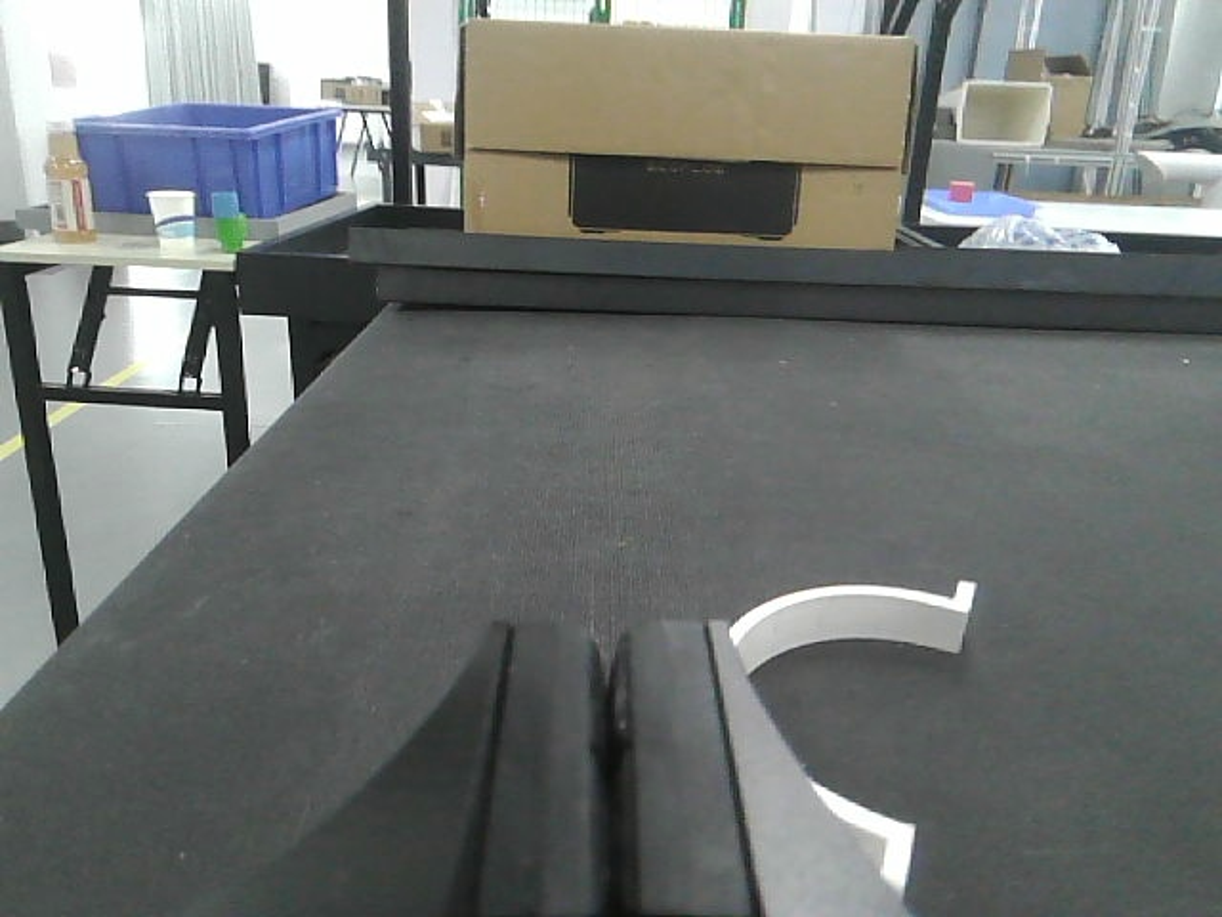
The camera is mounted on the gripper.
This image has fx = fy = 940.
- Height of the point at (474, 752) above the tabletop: 18.2 cm.
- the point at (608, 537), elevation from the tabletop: 0.0 cm.
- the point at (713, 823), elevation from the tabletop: 18.3 cm.
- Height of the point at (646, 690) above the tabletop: 18.3 cm.
